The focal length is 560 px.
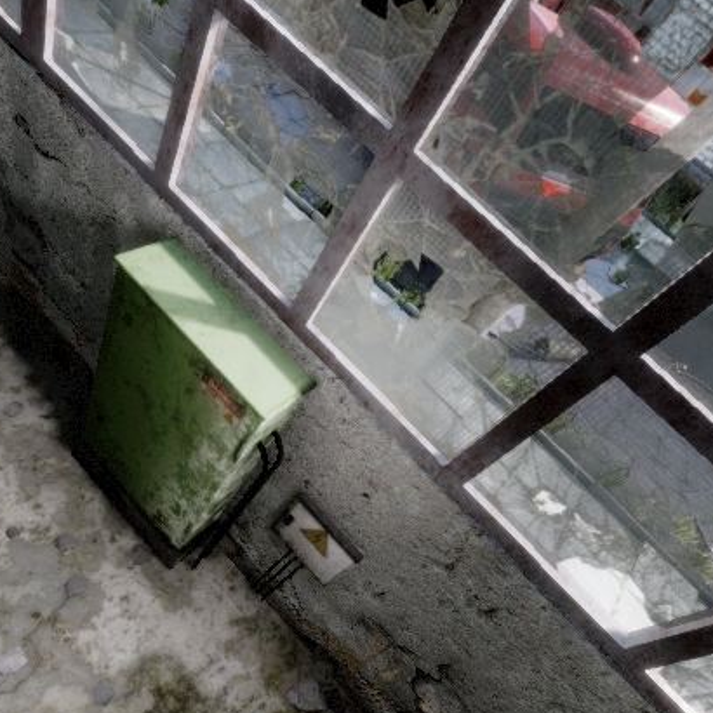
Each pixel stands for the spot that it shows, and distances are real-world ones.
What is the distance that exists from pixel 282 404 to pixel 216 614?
256cm

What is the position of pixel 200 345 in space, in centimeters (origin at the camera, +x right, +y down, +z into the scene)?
(-91, -6, 317)

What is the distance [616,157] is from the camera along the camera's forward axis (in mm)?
9402

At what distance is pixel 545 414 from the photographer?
272cm

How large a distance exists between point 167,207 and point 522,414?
2.52 metres

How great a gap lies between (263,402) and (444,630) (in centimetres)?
201

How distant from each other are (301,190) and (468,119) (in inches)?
130

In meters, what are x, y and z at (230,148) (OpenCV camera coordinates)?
(-2.16, -3.44, 9.50)

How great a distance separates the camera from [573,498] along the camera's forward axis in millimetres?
8073

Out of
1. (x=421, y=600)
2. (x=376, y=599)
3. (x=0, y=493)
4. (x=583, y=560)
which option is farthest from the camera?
(x=583, y=560)

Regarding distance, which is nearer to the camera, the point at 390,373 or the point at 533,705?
the point at 533,705

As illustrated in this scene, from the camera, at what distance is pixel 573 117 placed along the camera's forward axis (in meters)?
9.98

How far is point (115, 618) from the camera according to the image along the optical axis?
4203 millimetres

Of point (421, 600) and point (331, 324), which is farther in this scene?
point (331, 324)

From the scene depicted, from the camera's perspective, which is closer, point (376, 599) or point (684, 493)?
point (376, 599)

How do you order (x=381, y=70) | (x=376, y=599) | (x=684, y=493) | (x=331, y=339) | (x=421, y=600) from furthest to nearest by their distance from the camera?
(x=381, y=70) > (x=684, y=493) > (x=376, y=599) > (x=421, y=600) > (x=331, y=339)

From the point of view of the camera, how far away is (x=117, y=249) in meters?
4.07

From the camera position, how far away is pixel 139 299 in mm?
3339

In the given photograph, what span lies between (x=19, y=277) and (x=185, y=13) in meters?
9.20

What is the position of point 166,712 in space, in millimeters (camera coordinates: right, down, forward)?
(-1478, 2756, 3968)

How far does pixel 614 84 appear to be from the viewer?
7.49 m

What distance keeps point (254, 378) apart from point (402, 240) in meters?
6.57

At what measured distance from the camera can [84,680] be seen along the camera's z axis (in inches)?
151
